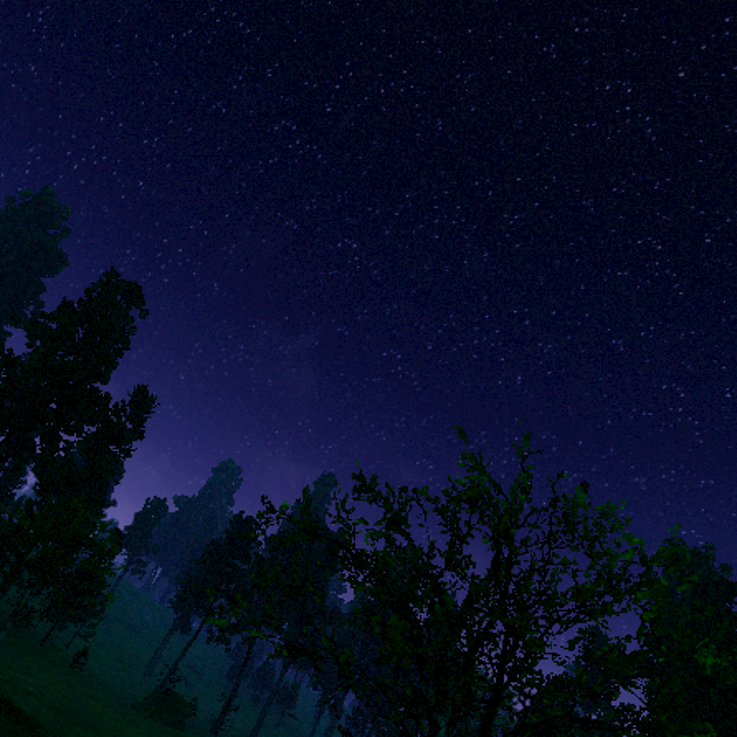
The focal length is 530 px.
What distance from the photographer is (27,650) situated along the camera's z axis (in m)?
51.8

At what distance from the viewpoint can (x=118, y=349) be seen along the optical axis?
221 feet

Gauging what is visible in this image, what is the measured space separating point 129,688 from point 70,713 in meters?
39.2

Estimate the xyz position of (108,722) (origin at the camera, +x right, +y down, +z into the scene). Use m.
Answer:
(-22.16, 30.22, 39.47)

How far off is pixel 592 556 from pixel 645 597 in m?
3.46

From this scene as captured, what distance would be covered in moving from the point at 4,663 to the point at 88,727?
9339 mm

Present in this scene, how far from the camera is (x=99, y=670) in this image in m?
68.9

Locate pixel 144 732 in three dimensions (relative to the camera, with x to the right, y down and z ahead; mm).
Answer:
(-21061, 34333, 43864)

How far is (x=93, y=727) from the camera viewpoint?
35.6 meters

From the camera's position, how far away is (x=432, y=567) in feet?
50.5

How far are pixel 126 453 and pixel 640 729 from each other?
213 feet

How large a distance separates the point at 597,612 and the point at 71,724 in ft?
128

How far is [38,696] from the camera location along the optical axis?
34560mm

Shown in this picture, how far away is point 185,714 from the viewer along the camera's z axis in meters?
58.0

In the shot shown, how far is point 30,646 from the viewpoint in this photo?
53.9 metres

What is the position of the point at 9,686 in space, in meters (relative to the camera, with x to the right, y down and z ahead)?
(-24.80, 21.95, 31.52)

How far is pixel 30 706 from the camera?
101 feet
